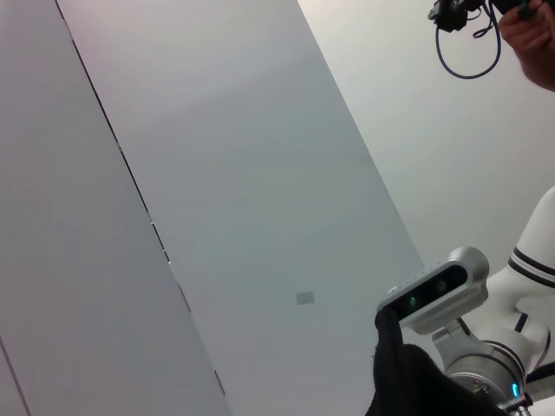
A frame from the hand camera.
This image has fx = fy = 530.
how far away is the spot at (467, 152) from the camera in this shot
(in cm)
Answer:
Depth: 214.9cm.
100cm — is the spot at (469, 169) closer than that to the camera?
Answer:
No
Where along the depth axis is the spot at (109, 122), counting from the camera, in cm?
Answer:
Looks like 101.4cm.
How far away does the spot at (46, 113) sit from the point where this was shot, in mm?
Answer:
The depth is 844mm.
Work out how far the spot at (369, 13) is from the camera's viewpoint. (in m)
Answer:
Around 2.137m.
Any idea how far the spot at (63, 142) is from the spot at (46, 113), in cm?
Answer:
Around 5.3cm, point to point.
